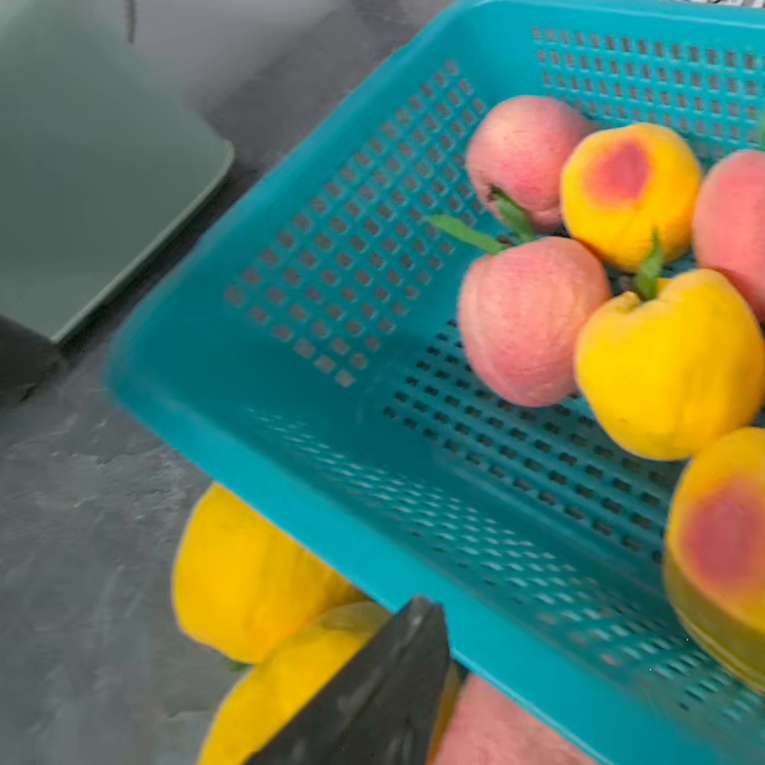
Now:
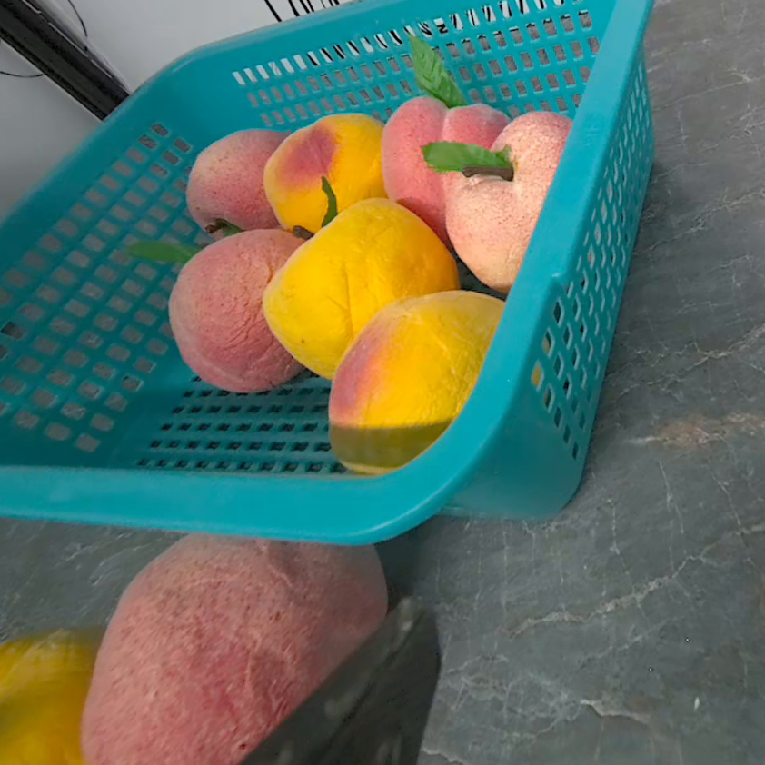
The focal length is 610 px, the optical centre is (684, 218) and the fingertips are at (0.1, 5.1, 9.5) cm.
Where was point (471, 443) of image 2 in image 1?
out of view
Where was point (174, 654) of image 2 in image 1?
out of view
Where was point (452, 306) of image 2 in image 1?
out of view
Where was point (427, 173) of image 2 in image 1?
[764, 256]
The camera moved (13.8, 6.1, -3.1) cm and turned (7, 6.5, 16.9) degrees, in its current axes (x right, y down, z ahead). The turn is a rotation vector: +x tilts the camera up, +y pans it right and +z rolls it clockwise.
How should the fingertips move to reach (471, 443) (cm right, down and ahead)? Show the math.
Match in image 1: out of view, so can't triangulate
Estimated depth ≈ 13.7 cm
Right of the camera ≈ -4.8 cm
Down from the camera ≈ 4.7 cm
Offset = (right, down, depth) − fingertips = (-4.8, 4.7, 13.7) − (0.1, 5.1, 9.5) = (-4.9, -0.4, 4.2) cm
Between the fingers? no
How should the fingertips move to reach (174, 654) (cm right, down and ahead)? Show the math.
Match in image 1: out of view, so can't triangulate
Estimated depth ≈ 17.1 cm
Right of the camera ≈ -14.3 cm
Down from the camera ≈ 11.4 cm
Offset = (right, down, depth) − fingertips = (-14.3, 11.4, 17.1) − (0.1, 5.1, 9.5) = (-14.4, 6.3, 7.6) cm
Between the fingers? no
